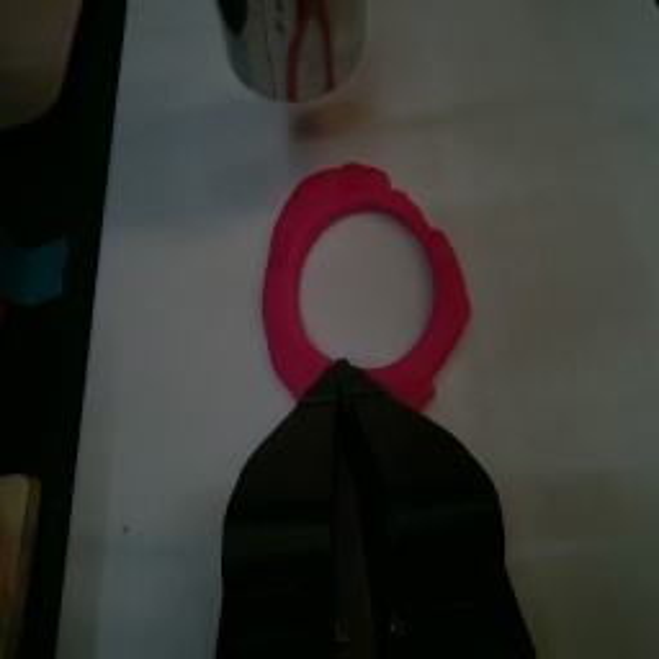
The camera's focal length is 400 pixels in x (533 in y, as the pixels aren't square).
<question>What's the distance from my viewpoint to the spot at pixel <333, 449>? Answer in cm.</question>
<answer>9.6 cm</answer>
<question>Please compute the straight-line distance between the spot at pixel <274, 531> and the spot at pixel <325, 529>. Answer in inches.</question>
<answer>0.4 in</answer>
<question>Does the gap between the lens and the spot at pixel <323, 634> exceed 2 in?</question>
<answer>Yes</answer>
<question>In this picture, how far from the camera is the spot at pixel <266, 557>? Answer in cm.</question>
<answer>7.0 cm</answer>
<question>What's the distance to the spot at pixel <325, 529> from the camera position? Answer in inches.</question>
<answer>2.8 in</answer>
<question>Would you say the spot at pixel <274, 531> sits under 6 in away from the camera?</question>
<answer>Yes</answer>
